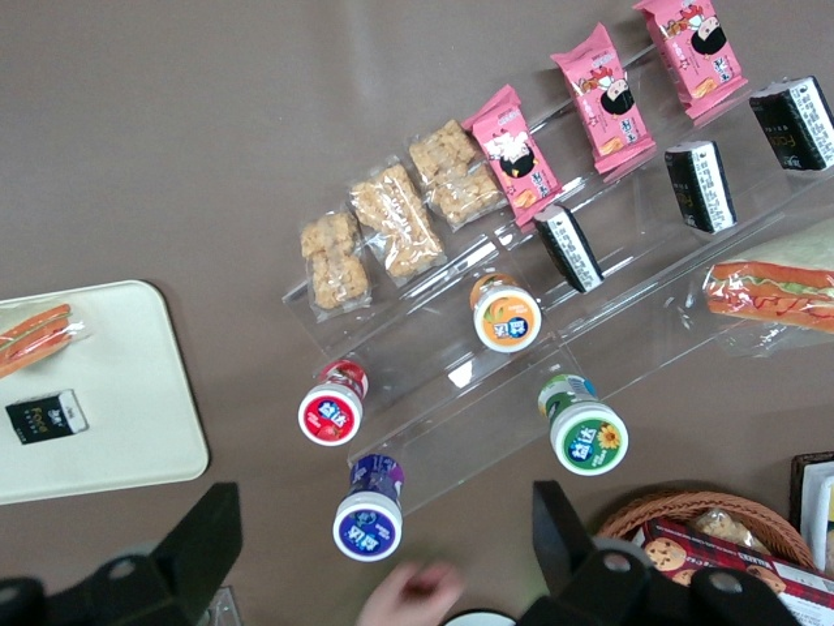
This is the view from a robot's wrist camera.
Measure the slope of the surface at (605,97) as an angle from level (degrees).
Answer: 4
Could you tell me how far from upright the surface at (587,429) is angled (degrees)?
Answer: 86
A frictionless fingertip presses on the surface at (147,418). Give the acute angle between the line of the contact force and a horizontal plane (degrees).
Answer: 89
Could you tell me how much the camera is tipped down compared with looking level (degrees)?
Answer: 76
